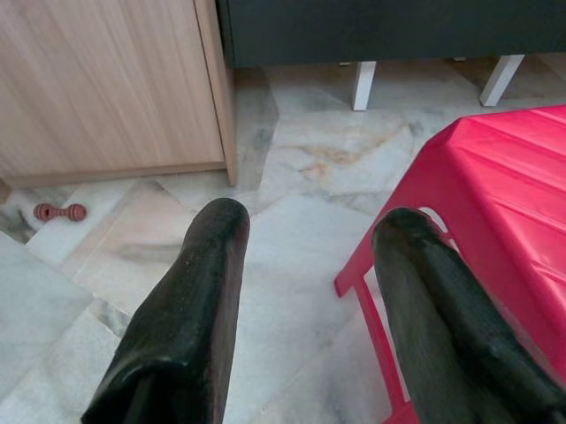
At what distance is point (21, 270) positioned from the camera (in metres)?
0.76

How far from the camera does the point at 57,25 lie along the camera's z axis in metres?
0.55

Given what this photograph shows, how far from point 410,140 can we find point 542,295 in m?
0.83

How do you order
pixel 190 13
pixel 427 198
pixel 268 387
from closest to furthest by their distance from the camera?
pixel 427 198, pixel 190 13, pixel 268 387

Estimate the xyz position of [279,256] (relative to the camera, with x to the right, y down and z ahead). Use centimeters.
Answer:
(-1.3, 10.1, 79.1)

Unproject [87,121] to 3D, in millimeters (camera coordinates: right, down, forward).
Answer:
(-391, -178, 704)

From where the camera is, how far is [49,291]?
737 millimetres

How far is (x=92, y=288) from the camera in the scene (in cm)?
74.2

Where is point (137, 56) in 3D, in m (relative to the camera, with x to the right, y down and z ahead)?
(-0.251, -0.264, 0.606)

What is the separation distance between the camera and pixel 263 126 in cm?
104.4

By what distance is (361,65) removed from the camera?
96.0cm

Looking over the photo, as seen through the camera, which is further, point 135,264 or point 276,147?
point 276,147

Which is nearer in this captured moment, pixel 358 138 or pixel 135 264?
pixel 135 264

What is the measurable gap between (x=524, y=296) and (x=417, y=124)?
880mm

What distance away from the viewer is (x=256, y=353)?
67.0cm

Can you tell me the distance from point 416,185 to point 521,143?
0.11 meters

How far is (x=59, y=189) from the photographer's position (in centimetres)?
89.3

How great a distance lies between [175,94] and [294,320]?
19.44 inches

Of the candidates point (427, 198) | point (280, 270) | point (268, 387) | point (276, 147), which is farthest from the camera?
point (276, 147)

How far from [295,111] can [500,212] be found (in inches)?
33.66

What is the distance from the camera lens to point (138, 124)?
0.72 metres

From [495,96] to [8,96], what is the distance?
1226 mm

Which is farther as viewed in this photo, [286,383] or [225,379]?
[286,383]
